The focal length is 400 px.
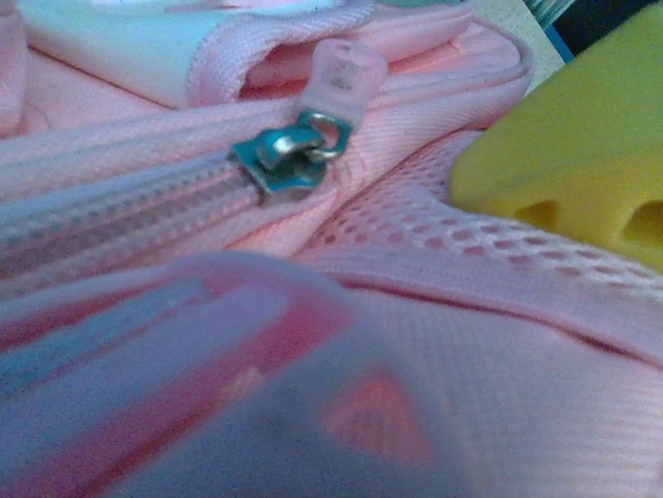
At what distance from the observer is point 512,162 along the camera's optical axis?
2.56 inches

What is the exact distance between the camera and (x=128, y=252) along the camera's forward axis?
2.54 inches

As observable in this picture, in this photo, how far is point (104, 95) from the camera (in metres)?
0.14

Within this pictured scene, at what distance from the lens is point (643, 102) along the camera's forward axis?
0.169ft

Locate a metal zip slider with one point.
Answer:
[285,160]

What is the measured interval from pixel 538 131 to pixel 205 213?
5.7cm

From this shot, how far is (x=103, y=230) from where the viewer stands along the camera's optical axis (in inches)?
2.49

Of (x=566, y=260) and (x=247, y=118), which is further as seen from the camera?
(x=247, y=118)

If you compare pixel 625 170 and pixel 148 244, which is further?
pixel 148 244

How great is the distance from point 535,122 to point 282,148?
4.3 centimetres

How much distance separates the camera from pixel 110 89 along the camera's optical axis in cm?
13.7

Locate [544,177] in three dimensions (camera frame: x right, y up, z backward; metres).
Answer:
(0.029, 0.010, -0.055)

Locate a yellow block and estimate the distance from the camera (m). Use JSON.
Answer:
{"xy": [580, 136], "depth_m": 0.056}

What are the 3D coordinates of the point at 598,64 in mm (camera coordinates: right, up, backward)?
(41, 28, -61)

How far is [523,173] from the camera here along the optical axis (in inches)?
2.44

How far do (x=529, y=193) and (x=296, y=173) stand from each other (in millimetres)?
40

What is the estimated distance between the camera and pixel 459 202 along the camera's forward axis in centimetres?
7.0
